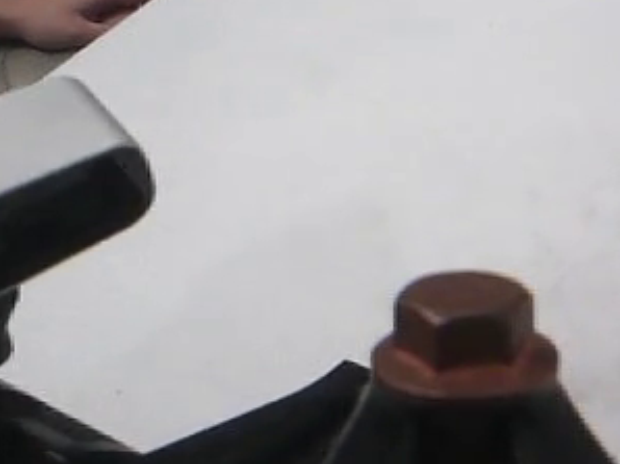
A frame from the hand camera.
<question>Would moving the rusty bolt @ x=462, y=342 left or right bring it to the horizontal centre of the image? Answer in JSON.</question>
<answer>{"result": "left"}</answer>
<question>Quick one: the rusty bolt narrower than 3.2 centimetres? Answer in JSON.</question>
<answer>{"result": true}</answer>
